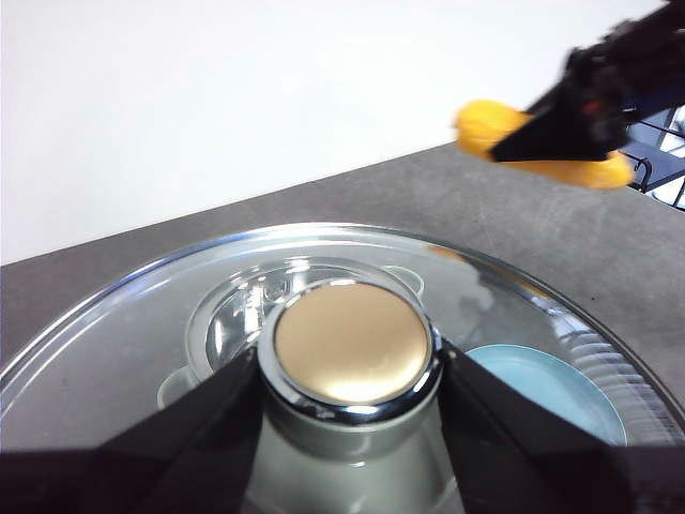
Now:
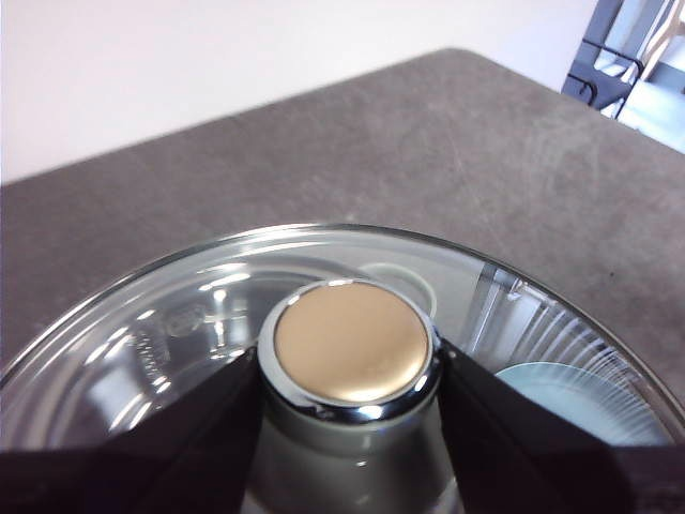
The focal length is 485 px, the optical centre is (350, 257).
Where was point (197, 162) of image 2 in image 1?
[288, 211]
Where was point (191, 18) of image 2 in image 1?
[291, 116]
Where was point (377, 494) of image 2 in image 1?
moved
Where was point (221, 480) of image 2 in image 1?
on the gripper
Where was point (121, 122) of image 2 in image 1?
[240, 183]
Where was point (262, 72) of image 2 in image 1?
[338, 150]
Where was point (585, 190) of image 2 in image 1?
[586, 238]
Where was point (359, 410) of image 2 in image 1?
moved
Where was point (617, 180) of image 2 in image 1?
[616, 232]
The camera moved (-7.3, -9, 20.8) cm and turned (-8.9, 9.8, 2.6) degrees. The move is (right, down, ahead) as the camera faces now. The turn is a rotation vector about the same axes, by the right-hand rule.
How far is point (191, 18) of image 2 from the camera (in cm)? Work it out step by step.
Match in image 1: (291, 116)
Lens distortion: small
With the camera's turn undone = (291, 116) rotated by (8.9, -9.8, -2.6) degrees = (189, 27)
Parallax in y = 27 - 18 = 9 px, too small to triangulate
Depth by eye ≈ 60.7 cm
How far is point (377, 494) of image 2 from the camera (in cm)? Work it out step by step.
Match in image 1: it moved, so can't triangulate
Depth by eye ≈ 11.4 cm
